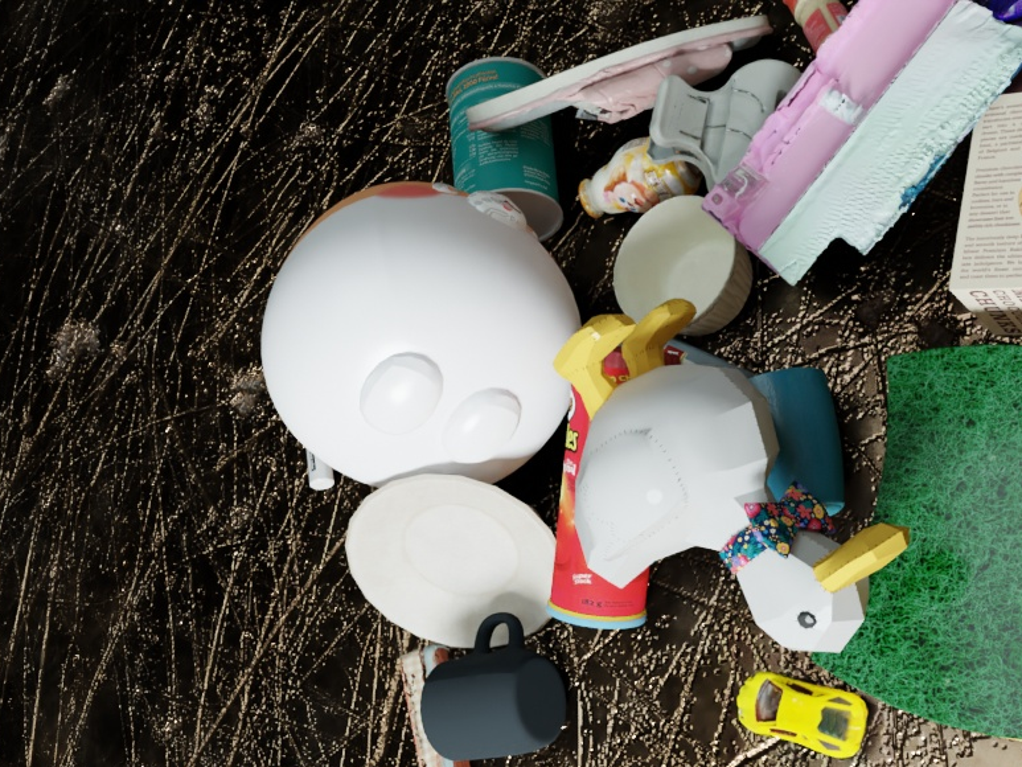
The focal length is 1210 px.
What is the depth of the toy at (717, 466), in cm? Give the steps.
Edges: (560, 351), (843, 650)
Physical size across the line of sight ≈ 28.2 cm
Size in pixels = √((843 − 560)² + (650 − 351)²) = 412 px
Depth = focal length × physical size / size in pixels = 1210 × 28.2 / 412 = 82.8 cm
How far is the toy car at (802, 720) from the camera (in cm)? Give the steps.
Edges: (737, 698), (867, 730)
Physical size across the line of sight ≈ 9.8 cm
Size in pixels = √((867 − 737)² + (730 − 698)²) = 134 px
Depth = focal length × physical size / size in pixels = 1210 × 9.8 / 134 = 88.5 cm
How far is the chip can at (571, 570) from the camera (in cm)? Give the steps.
Edges: (619, 348), (596, 629)
Physical size across the line of sight ≈ 22.3 cm
Size in pixels = √((619 − 596)² + (629 − 348)²) = 282 px
Depth = focal length × physical size / size in pixels = 1210 × 22.3 / 282 = 95.7 cm
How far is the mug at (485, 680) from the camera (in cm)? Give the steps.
Edges: (494, 613), (494, 758)
Physical size across the line of sight ≈ 12.1 cm
Size in pixels = 758 − 613 = 145 px
Depth = focal length × physical size / size in pixels = 1210 × 12.1 / 145 = 101.0 cm
